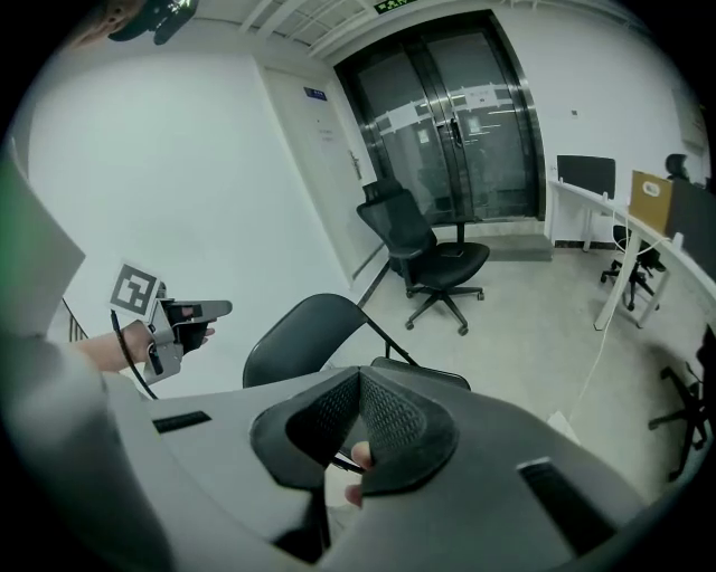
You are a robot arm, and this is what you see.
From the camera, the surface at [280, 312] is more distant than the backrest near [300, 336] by 50.2 cm.
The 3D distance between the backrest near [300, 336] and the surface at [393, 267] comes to 93.1 cm.
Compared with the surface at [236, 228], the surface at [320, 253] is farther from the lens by 49.3 cm.
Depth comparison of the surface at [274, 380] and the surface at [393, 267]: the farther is the surface at [393, 267].
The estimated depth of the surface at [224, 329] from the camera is 68.8 cm.
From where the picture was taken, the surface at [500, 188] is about 138.5 cm away.
